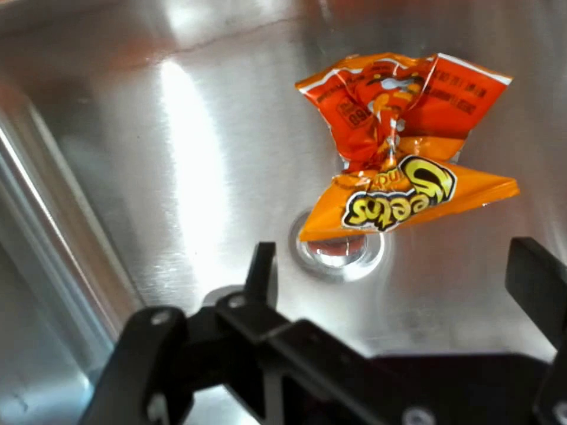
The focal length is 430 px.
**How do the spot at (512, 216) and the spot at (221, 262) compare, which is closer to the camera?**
the spot at (512, 216)

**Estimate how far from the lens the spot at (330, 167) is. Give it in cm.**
26.1 centimeters

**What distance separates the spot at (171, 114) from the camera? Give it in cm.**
26.2 centimeters

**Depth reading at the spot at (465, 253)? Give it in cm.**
26.9 centimeters

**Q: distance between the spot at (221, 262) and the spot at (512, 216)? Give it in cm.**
19.1 centimeters

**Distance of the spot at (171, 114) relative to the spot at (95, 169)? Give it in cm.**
6.6 centimeters

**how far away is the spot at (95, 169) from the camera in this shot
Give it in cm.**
28.5 centimeters

